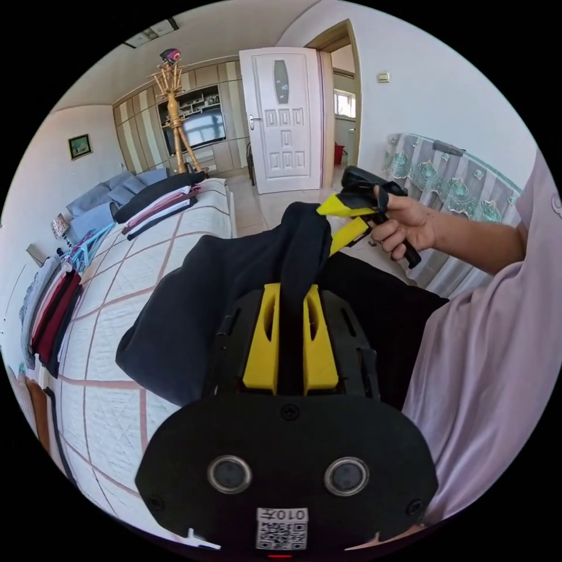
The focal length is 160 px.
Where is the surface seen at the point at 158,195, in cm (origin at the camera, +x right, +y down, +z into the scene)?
(-45.1, -33.4, 44.1)

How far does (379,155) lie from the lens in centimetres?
78.8

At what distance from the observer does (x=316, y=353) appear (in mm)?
73

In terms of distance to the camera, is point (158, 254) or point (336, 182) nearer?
point (158, 254)

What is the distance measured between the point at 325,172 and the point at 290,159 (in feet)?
1.71

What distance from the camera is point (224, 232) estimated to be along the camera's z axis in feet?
1.64

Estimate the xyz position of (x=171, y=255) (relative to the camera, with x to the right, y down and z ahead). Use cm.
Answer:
(-26.8, -7.6, 34.1)

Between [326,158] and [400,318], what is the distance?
2306 mm

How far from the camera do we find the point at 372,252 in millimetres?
1110

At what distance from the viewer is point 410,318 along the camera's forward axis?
0.21m

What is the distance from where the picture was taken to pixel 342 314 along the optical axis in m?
0.10

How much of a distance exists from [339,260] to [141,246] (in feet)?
1.88

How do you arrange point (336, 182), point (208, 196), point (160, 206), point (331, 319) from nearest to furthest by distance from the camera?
point (331, 319) < point (160, 206) < point (208, 196) < point (336, 182)

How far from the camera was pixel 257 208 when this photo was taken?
5.686ft

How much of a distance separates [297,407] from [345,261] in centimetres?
31.0

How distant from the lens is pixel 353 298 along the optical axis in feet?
0.85

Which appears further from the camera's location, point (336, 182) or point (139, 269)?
point (336, 182)

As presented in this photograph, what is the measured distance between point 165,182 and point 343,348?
0.78 meters

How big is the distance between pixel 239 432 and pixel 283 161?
2311 mm

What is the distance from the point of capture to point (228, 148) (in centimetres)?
241.9

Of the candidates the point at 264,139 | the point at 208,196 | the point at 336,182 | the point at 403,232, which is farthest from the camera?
the point at 336,182

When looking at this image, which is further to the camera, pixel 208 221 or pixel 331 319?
pixel 208 221

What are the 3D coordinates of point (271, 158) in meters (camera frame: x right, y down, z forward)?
(-0.129, -1.573, 1.662)
